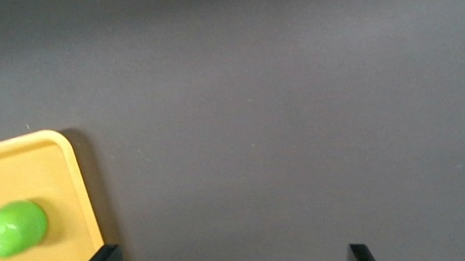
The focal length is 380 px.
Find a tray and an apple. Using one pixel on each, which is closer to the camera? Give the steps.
Tray: at (23, 166), depth ≈ 56.5 cm
Apple: at (13, 228), depth ≈ 50.7 cm
Depths: 50.7 < 56.5
Answer: apple
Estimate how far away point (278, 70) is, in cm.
52.8
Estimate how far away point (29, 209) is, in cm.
54.1
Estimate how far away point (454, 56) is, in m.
0.51
